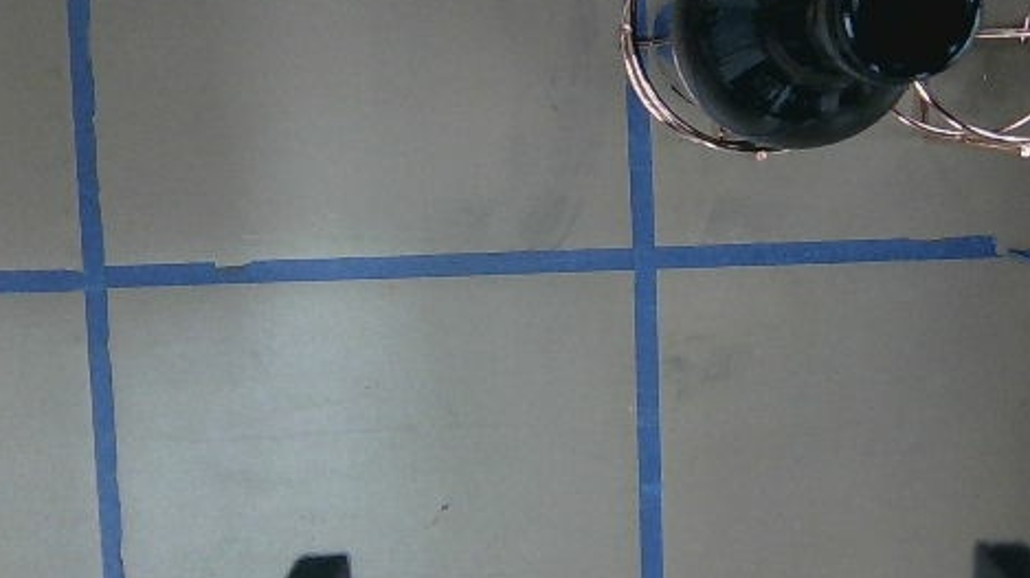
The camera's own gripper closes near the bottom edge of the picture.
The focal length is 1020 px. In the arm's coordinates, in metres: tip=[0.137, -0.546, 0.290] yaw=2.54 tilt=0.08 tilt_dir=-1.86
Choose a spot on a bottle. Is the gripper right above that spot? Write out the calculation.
Bottle: pixel (811, 9)
Going straight down, the gripper lands at: (628, 319)
Error right in the image ~ 0.034 m
Error up in the image ~ 0.095 m
Image right, in the arm's axes = (cos(yaw), sin(yaw)) = (cos(2.54), sin(2.54)) = (-0.824, 0.566)
Image up, in the arm's axes = (-sin(yaw), cos(yaw)) = (-0.566, -0.824)
Move = error right * image right + error up * image up = 0.034 * (-0.824, 0.566) + 0.095 * (-0.566, -0.824) = (-0.082, -0.059) m
New position = tip + move = (0.137, -0.546) + (-0.082, -0.059) = (0.055, -0.605) m
Length of the move = sqrt((-0.082)**2 + (-0.059)**2) = 0.101 m
Lined up (within 0.02 m)? 0.101 >= 0.02, so no
